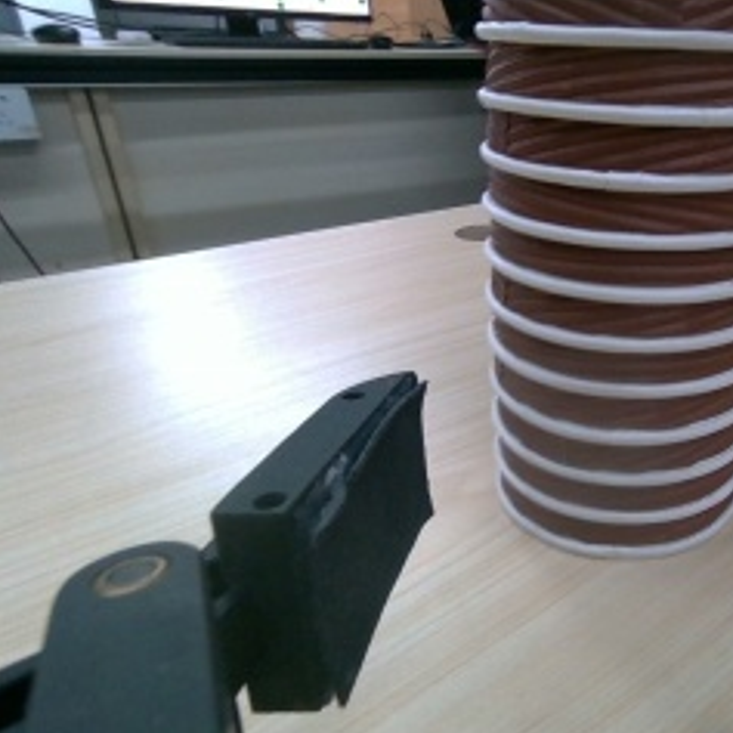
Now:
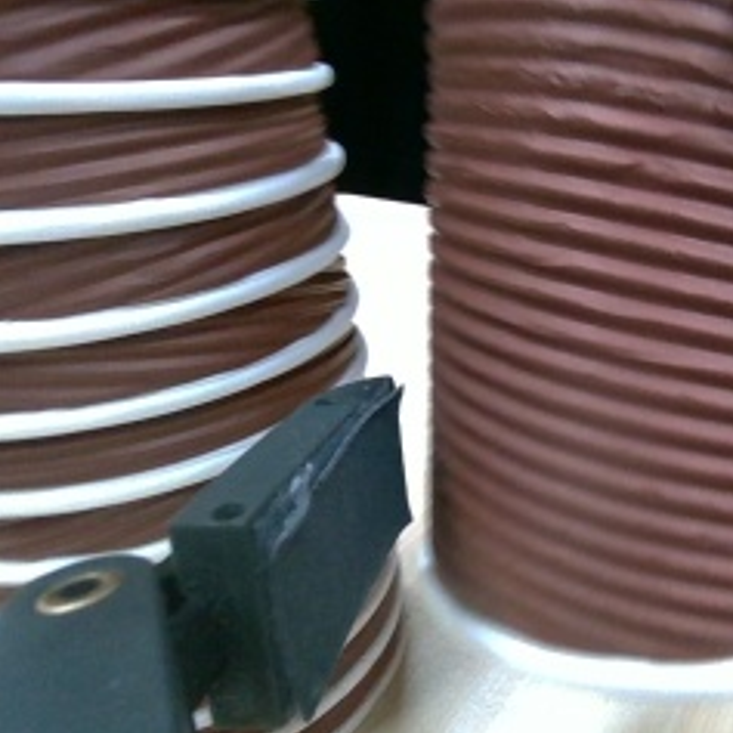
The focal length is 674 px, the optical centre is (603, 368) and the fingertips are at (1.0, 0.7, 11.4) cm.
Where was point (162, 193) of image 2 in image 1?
[699, 106]
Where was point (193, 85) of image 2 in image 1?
out of view
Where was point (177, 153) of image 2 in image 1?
[714, 79]
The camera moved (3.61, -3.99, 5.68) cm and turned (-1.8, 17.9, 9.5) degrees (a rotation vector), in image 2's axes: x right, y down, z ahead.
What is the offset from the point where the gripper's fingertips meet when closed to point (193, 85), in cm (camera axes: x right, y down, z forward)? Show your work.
In image 1: out of view, so can't triangulate
Estimated depth ≈ 9.3 cm
Right of the camera = (x − centre x) × depth ÷ focal length = (193 − 603) × 9.3 ÷ 674 = -5.7 cm
Down from the camera = (y − centre y) × depth ÷ focal length = (85 − 368) × 9.3 ÷ 674 = -3.9 cm
Offset = (right, down, depth) − fingertips = (-5.7, -3.9, 9.3) − (1.0, 0.7, 11.4) = (-6.7, -4.6, -2.1) cm
Would the fingertips close on that exact spot? no
